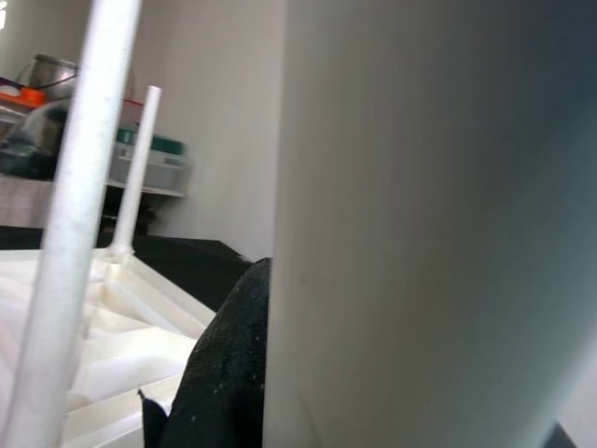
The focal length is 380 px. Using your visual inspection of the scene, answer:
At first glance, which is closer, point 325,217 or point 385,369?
point 385,369

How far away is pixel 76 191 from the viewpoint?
21.7 cm

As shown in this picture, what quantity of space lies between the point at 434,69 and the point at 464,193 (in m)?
0.021

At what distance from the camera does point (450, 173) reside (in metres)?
0.063

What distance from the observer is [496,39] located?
6.1 centimetres

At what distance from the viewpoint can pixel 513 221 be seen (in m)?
0.062

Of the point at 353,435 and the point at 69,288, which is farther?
the point at 69,288

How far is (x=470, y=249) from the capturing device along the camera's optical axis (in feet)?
0.206

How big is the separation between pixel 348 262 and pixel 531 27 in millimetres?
62

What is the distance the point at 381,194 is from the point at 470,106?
20 millimetres

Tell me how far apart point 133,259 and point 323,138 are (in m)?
0.504

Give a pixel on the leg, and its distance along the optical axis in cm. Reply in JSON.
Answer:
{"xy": [420, 225], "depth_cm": 6.5}

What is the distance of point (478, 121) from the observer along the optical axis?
6.2 cm

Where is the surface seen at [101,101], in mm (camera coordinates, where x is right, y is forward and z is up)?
(-113, 216, 68)

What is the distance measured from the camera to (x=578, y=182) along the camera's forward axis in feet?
0.198

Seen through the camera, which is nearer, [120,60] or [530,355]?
[530,355]

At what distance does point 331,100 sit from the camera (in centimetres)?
10.4

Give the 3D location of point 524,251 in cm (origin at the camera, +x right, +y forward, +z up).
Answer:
(3.5, 6.2, -0.5)
